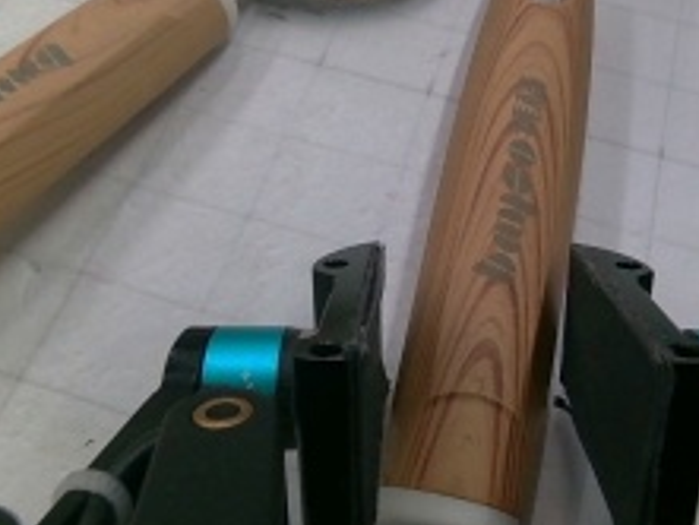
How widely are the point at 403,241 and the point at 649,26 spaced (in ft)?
0.26

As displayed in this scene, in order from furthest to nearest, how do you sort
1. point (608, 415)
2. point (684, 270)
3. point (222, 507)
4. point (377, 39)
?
point (377, 39)
point (684, 270)
point (608, 415)
point (222, 507)

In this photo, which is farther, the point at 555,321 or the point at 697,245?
the point at 697,245

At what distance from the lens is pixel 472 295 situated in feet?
0.33

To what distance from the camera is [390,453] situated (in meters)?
0.10

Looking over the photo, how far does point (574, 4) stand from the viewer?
12.2cm

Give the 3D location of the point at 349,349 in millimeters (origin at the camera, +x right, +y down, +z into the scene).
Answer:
(0, 9, 69)

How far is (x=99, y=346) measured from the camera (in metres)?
0.12

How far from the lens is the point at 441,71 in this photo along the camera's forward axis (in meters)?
0.14

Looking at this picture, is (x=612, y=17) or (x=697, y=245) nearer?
(x=697, y=245)

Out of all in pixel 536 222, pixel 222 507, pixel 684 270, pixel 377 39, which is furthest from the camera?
pixel 377 39

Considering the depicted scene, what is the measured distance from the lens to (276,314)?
0.12m

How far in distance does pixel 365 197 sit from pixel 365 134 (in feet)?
0.05

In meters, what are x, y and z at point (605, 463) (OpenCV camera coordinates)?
(0.031, 0.024, 0.080)

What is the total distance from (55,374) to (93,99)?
4.7 cm

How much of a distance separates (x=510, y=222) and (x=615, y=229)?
3.5cm

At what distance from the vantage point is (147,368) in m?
0.12

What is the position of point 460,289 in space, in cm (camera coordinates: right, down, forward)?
(1.7, 0.4, 10.1)

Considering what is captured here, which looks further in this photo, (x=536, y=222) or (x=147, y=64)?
(x=147, y=64)

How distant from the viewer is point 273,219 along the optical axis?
0.13 meters

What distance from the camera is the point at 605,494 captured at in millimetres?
80

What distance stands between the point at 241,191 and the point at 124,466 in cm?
7.0
